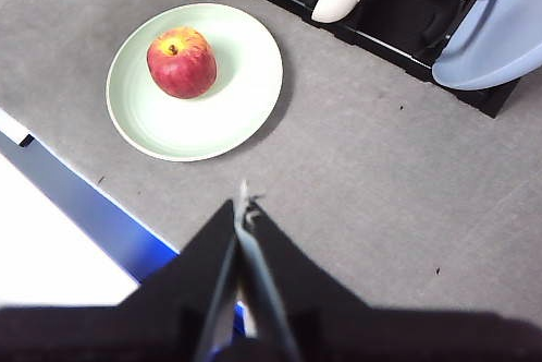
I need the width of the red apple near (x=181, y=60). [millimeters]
69 mm.
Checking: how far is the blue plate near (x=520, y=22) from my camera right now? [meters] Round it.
0.47 m.
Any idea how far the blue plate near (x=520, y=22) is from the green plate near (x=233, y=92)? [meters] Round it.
0.29 m.
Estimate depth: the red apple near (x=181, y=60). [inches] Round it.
20 in.
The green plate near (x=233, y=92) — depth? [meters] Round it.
0.55 m.
